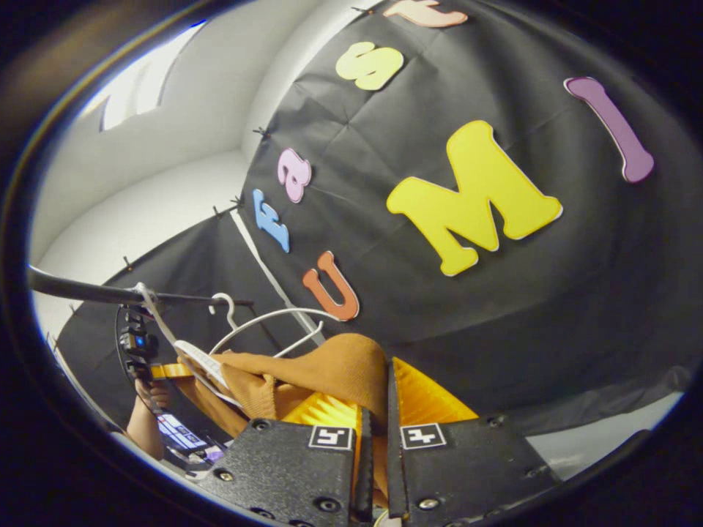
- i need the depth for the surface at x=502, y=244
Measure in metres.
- About 0.429 metres
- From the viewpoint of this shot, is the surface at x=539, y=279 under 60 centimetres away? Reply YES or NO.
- YES
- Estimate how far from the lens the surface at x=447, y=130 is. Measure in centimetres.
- About 41.5 centimetres
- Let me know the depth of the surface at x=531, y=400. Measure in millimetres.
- About 506 millimetres
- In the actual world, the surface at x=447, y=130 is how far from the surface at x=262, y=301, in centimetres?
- About 110.5 centimetres
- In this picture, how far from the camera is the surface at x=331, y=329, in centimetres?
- About 103.3 centimetres
